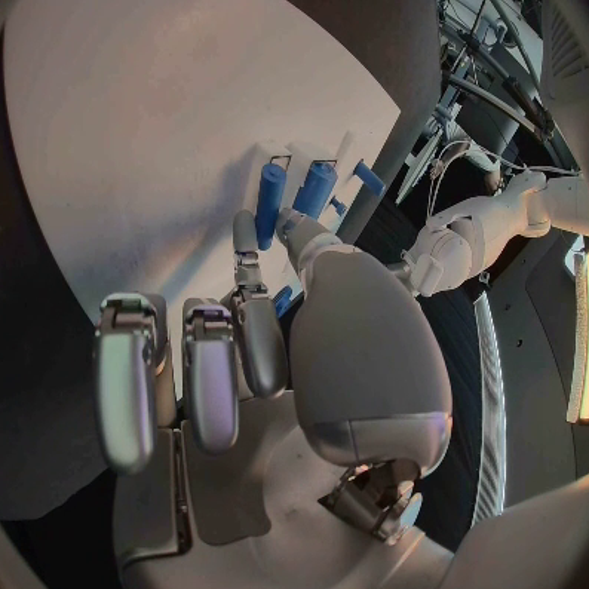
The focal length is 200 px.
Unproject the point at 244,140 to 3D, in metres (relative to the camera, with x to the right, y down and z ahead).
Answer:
(-0.027, -0.067, 0.094)

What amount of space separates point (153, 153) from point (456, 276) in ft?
1.44

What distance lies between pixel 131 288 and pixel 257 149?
0.10 metres

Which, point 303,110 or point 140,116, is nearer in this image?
point 140,116

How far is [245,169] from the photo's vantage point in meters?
0.11

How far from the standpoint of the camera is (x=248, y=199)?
12.8cm

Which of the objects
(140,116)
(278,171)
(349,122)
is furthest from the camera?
(349,122)

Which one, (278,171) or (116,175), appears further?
(278,171)

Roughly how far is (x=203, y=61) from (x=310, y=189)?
0.10m

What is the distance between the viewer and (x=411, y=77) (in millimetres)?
193

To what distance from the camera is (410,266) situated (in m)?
0.35

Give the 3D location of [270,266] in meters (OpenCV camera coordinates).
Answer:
(-0.029, -0.027, 0.240)

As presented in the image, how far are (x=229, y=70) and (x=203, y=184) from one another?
1.91 inches

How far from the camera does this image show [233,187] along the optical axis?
0.366 feet

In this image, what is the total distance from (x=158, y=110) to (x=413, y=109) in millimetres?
434

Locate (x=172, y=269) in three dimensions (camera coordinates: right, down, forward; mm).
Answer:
(-77, -12, 113)

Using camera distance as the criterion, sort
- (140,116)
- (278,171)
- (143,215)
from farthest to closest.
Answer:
(278,171) → (143,215) → (140,116)

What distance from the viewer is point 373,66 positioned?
4.92 inches

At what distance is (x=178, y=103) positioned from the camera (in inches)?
2.21

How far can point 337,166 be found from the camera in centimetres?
18.8

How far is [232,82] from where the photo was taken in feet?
0.22

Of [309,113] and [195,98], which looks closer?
[195,98]

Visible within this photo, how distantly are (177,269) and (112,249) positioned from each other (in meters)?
0.05
